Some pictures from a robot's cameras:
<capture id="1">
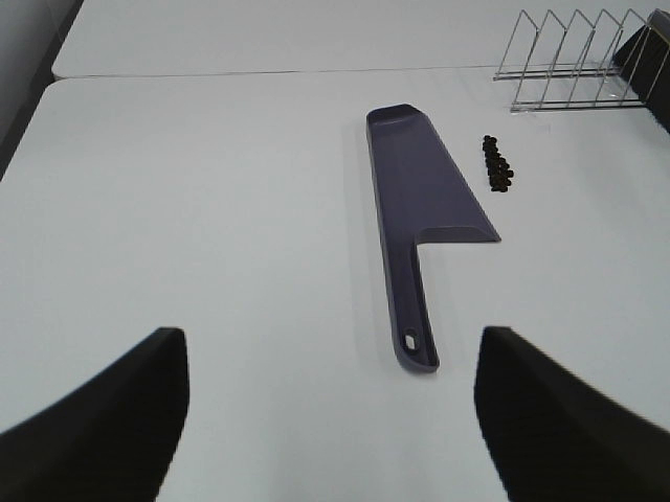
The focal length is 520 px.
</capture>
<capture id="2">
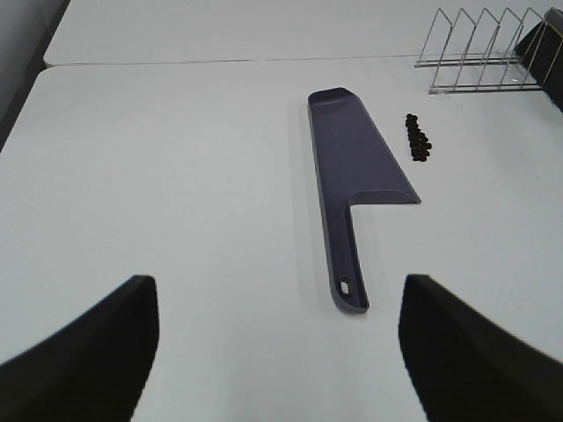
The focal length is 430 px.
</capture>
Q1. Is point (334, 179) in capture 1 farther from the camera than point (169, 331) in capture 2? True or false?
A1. true

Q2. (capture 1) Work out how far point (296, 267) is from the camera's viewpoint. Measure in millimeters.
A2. 480

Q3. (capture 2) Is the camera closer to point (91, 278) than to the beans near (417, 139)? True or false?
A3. true

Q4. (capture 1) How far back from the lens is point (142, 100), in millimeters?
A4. 654

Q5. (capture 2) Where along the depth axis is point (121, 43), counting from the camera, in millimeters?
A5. 734

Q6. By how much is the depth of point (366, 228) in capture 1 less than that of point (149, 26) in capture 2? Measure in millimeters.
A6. 259

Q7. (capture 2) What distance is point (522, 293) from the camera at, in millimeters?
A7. 429

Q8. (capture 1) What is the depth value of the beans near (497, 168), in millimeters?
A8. 578

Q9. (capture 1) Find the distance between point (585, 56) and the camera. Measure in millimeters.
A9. 749

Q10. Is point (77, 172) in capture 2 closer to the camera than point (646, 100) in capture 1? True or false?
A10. true

